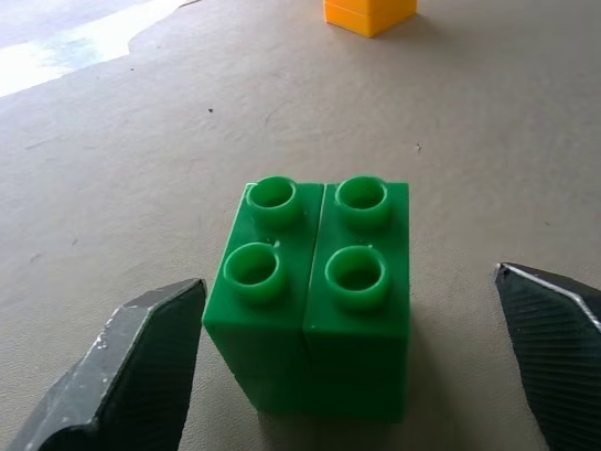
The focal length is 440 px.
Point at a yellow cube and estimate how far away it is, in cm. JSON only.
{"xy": [364, 17], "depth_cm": 20.7}
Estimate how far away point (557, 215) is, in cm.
12.7
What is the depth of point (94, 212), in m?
0.157
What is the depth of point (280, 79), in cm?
19.9
